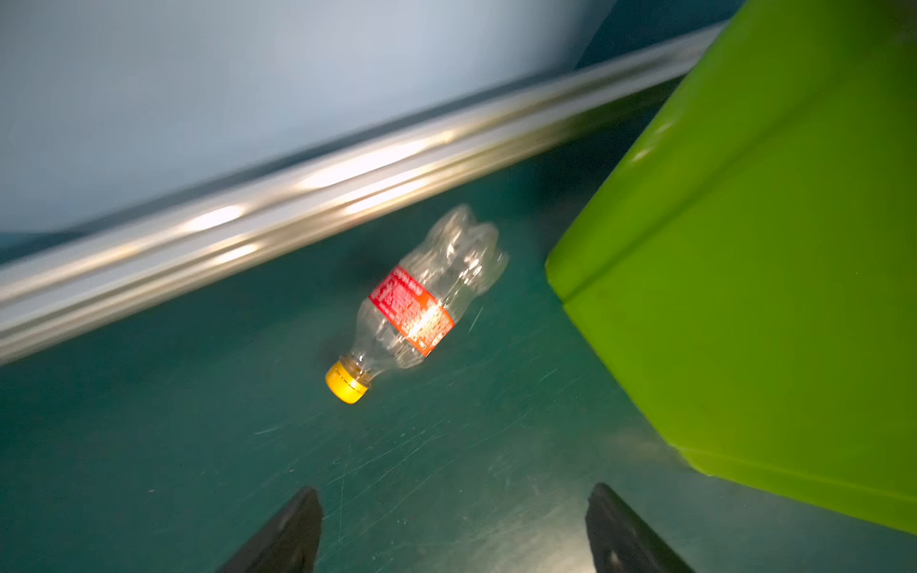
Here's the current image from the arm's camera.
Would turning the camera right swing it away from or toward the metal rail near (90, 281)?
Away from

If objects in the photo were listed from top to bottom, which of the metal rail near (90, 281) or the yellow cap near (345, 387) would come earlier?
The metal rail

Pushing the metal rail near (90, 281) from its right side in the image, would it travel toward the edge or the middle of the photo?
The edge

